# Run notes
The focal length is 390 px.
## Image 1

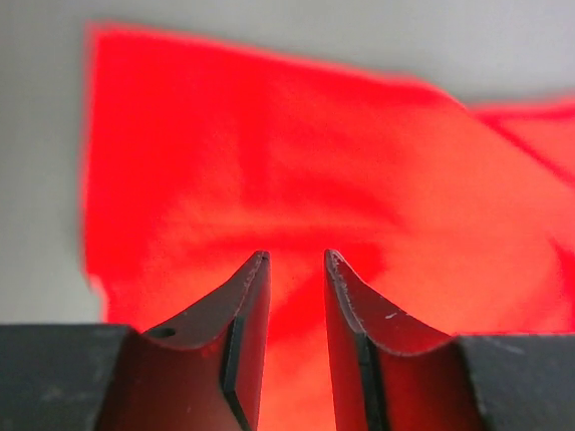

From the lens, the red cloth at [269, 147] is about 22.6 centimetres away.
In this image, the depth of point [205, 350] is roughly 5.3 centimetres.
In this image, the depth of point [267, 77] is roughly 21.5 centimetres.
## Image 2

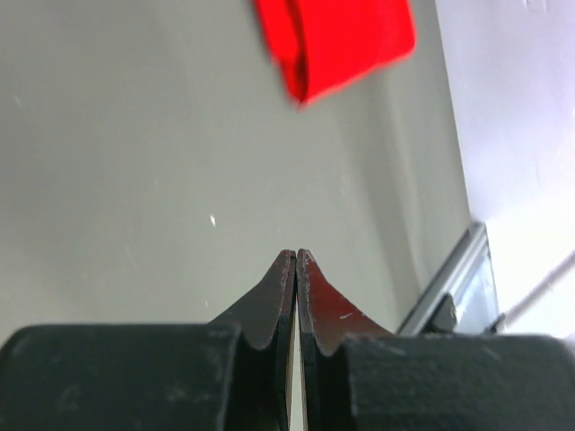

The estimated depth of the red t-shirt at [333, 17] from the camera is 41.6 centimetres.
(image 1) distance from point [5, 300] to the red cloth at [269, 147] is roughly 15.8 centimetres
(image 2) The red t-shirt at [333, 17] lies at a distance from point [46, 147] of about 31.5 centimetres.
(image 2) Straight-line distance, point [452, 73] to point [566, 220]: 33.9 centimetres.
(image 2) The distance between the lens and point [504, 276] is 83.9 centimetres.
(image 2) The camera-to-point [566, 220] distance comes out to 69.7 centimetres.
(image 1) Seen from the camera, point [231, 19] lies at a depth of 20.0 centimetres.
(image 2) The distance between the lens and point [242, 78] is 34.5 centimetres.
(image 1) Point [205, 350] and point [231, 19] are 19.0 centimetres apart.
